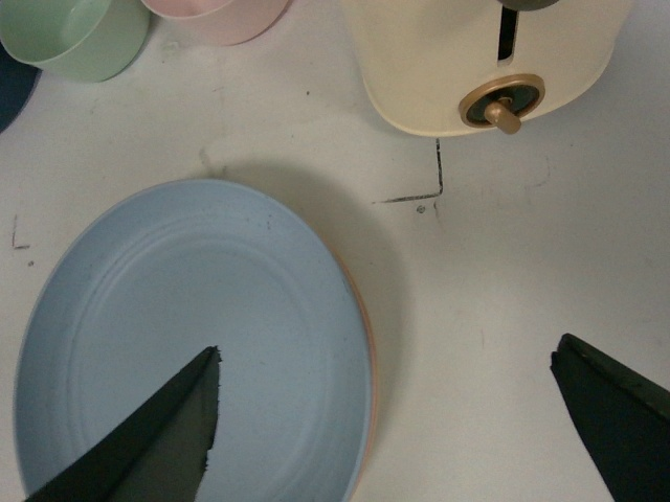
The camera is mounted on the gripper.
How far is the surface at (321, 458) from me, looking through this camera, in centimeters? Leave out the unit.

21.3

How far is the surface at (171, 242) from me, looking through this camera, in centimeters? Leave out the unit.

26.5

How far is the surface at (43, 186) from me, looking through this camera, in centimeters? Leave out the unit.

33.5

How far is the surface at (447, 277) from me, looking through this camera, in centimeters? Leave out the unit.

21.6

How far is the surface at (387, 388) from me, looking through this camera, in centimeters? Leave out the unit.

21.7

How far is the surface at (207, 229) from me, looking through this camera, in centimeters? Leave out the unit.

25.7

